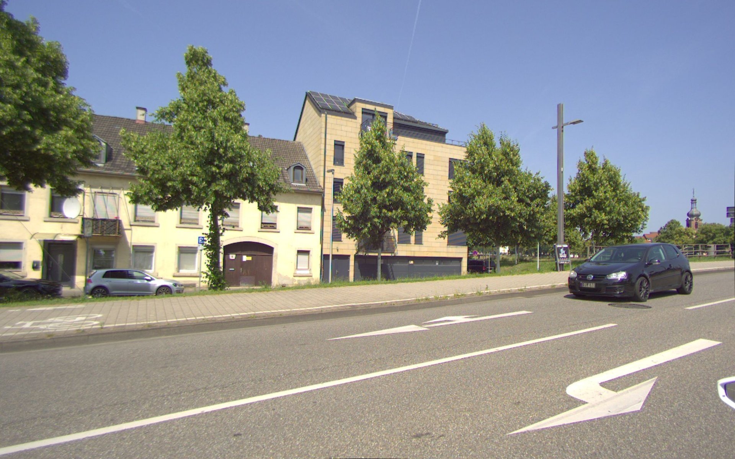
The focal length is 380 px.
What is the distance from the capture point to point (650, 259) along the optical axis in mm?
10086

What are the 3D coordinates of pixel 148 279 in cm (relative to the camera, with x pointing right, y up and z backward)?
(-1082, -224, -1840)

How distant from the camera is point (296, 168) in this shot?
27922 millimetres

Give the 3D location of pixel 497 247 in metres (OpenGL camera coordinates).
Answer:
(6.88, -0.78, -20.45)

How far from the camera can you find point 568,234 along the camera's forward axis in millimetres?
46801

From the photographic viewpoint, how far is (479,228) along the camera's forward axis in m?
20.7

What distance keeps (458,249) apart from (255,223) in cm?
1680

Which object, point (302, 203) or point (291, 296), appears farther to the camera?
point (302, 203)

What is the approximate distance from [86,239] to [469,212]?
21045 millimetres

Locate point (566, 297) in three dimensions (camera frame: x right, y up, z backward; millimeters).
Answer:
(5251, -1664, -10097)

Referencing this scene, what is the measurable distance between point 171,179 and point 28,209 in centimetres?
1315

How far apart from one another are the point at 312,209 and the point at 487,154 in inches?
485

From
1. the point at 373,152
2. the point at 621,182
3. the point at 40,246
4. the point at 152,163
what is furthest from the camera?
the point at 621,182

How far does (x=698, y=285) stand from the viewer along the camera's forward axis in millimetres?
12007

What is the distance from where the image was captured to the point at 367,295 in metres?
9.82

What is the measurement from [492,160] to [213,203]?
12.9m

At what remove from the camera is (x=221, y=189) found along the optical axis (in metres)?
12.9

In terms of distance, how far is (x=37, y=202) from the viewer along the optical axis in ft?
66.4

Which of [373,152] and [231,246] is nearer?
[373,152]

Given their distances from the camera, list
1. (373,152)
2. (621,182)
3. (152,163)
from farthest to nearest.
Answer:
(621,182) → (373,152) → (152,163)

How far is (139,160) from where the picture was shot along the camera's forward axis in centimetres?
1303

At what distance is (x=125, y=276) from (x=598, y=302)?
19.4m

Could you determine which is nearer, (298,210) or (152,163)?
(152,163)
